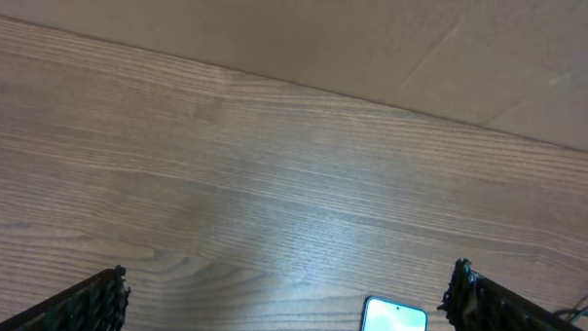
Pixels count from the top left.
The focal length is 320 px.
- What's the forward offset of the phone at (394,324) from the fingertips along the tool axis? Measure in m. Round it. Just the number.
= 0.19
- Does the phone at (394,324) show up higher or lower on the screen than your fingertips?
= lower
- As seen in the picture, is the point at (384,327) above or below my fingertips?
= below
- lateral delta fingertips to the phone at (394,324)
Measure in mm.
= 139 to the right
